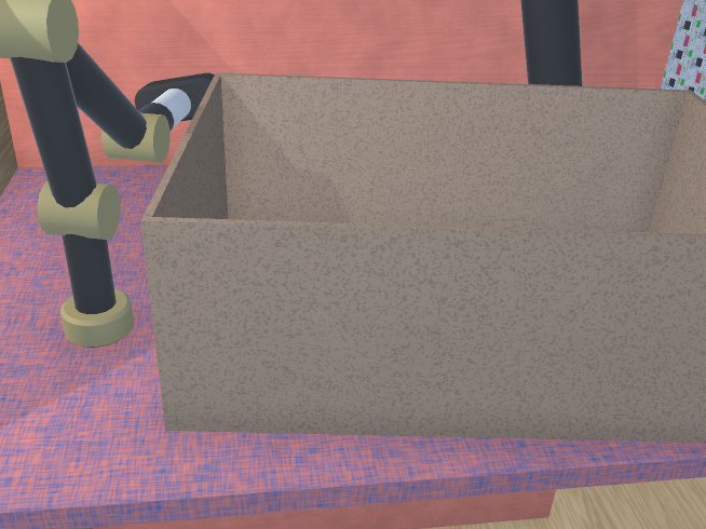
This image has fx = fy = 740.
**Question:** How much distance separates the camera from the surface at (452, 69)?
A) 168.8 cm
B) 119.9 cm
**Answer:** B

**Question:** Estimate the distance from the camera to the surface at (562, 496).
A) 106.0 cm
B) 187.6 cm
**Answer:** B

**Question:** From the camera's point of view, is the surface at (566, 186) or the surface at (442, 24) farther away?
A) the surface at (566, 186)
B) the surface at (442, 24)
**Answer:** B

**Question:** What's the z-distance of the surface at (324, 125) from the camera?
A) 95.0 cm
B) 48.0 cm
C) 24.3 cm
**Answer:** A

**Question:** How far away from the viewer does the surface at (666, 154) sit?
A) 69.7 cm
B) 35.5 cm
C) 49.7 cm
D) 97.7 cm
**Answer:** D

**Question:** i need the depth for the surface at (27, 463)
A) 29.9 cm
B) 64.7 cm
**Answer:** B

